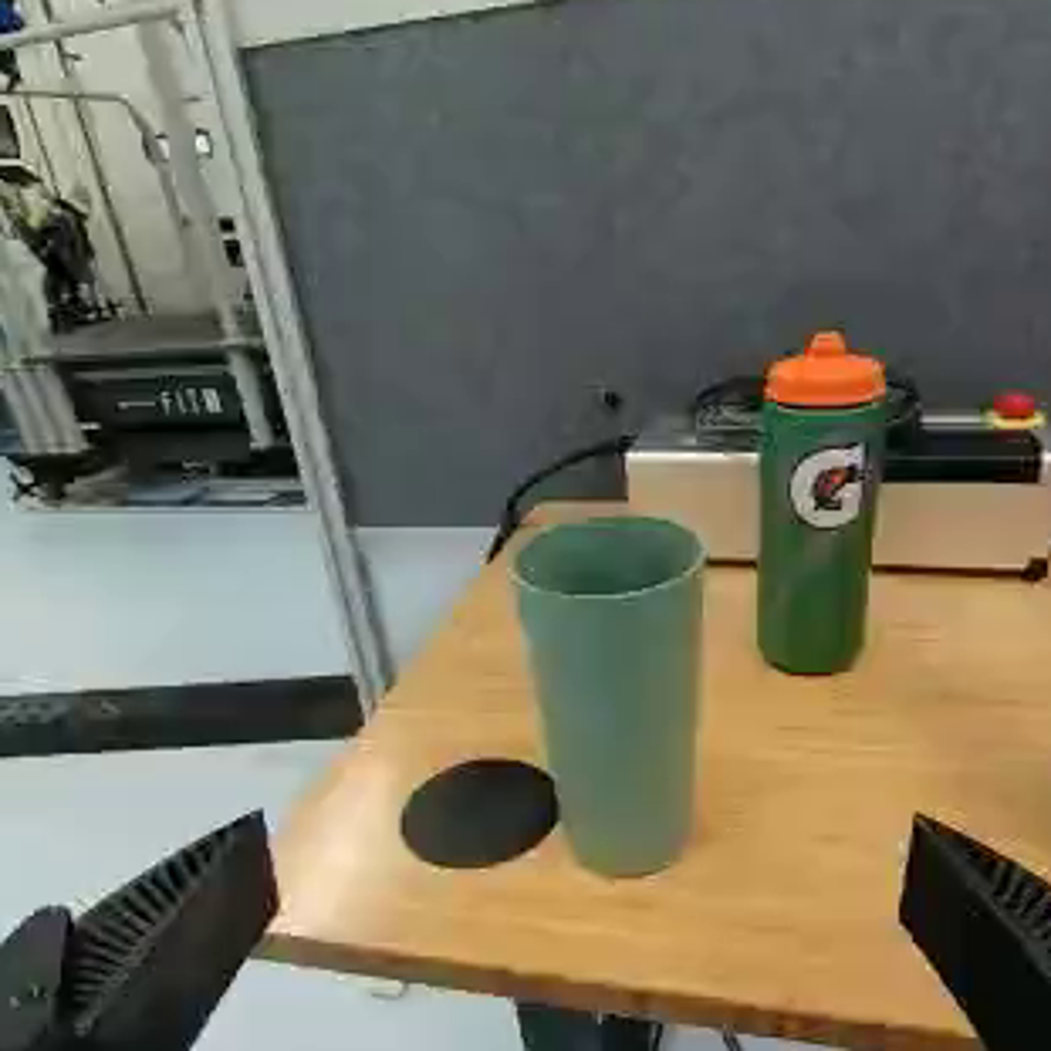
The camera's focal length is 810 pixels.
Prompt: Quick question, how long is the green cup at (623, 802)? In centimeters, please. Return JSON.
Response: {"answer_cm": 17.6}

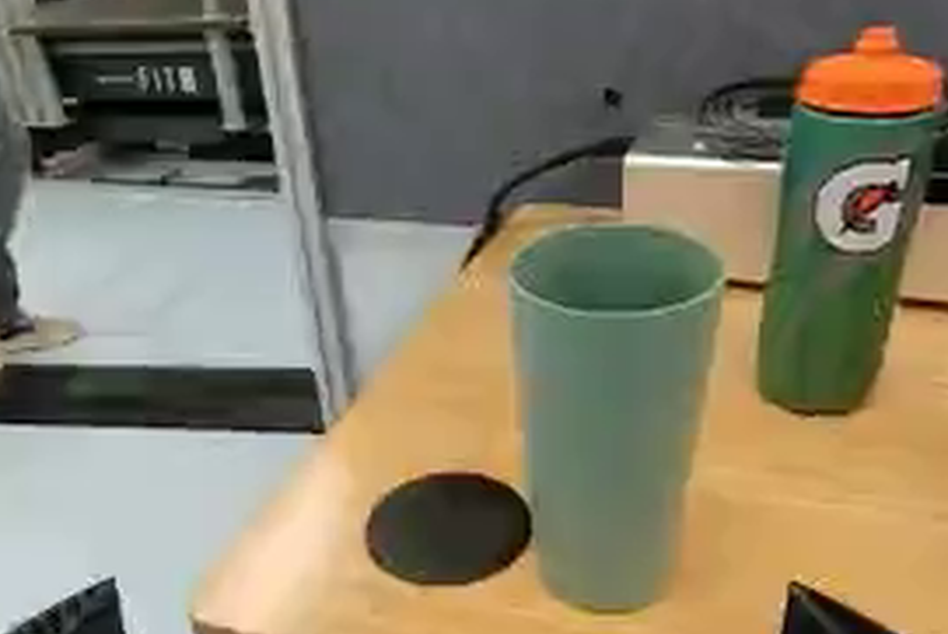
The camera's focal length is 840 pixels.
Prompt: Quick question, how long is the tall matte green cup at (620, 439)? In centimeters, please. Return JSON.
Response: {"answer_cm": 17.5}

